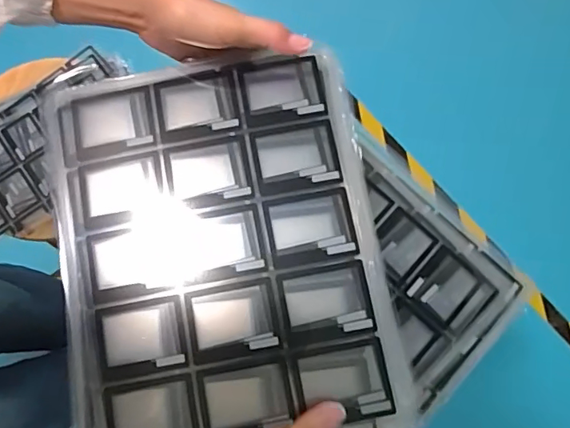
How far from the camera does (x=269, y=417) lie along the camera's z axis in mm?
331

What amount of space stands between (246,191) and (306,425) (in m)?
0.158

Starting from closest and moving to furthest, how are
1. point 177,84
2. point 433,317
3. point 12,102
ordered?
point 177,84
point 433,317
point 12,102

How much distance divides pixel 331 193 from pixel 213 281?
104mm

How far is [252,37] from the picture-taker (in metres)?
0.337

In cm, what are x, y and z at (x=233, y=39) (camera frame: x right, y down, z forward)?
(-3.5, -12.0, 34.2)

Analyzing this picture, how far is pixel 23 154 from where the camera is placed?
0.698m

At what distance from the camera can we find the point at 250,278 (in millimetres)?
345

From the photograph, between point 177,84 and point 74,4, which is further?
point 177,84

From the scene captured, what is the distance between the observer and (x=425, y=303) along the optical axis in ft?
1.485

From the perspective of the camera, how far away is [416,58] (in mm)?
2154

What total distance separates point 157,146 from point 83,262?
0.326ft

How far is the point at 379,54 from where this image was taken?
210.9 cm

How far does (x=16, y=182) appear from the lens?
686 millimetres

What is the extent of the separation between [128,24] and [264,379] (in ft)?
0.873

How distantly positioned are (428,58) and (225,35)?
6.552 feet

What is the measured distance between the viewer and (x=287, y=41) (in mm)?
338

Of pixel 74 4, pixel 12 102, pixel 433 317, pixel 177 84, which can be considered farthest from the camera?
pixel 12 102

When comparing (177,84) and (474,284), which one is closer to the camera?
(177,84)

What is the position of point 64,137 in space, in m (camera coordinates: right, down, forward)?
(-0.167, -0.058, 0.371)

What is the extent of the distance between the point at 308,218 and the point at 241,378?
11.8 cm

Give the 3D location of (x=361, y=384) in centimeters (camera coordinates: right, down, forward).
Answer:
(5.1, 11.4, 33.7)

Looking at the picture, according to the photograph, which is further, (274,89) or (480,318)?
(480,318)
